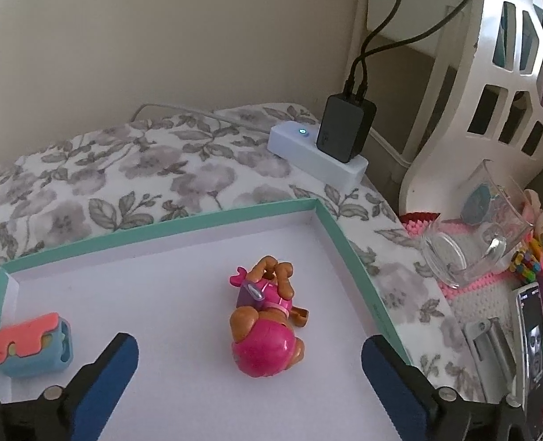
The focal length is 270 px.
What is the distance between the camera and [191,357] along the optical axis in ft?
0.504

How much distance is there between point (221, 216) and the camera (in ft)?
0.683

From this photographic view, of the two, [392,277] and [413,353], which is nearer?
[413,353]

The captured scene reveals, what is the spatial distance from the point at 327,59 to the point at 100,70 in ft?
1.241

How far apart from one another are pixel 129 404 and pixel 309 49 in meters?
0.528

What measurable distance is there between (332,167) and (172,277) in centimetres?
19.3

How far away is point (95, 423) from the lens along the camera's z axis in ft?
0.169

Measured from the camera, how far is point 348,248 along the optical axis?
19.8cm

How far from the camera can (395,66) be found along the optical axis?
13.34 inches

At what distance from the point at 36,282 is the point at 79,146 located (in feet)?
0.761

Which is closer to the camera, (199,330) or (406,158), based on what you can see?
(199,330)

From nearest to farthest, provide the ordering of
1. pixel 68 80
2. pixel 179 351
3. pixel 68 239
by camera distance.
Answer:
pixel 179 351 < pixel 68 239 < pixel 68 80

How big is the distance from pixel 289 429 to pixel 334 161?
9.64 inches

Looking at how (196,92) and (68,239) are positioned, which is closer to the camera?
(68,239)

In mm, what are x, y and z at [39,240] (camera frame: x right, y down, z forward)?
(-231, 11, 200)

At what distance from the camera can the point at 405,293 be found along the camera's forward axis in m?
0.209

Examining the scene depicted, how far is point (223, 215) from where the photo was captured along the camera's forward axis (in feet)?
0.683

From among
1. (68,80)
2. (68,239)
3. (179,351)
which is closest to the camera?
(179,351)

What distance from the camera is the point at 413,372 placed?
0.072 m

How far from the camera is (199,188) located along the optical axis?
0.266m

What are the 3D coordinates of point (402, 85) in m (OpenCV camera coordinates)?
(0.197, -0.205, 0.338)

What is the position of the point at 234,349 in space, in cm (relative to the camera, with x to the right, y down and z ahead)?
(-2.0, 7.1, 13.8)

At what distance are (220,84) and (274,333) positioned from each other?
403mm
